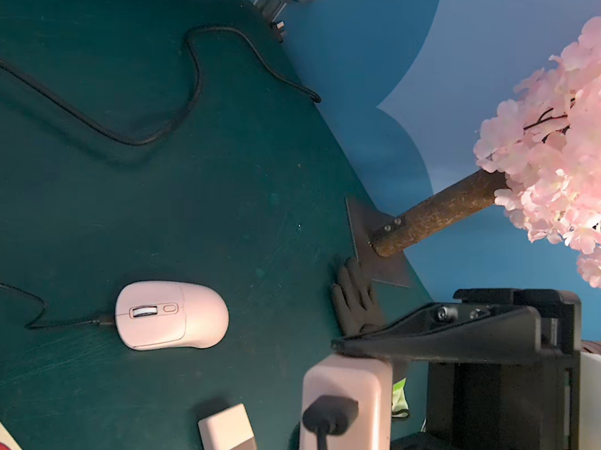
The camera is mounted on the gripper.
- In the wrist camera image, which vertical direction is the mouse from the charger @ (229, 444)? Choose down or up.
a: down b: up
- b
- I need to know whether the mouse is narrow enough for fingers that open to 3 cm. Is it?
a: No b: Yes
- a
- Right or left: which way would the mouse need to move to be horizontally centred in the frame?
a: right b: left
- a
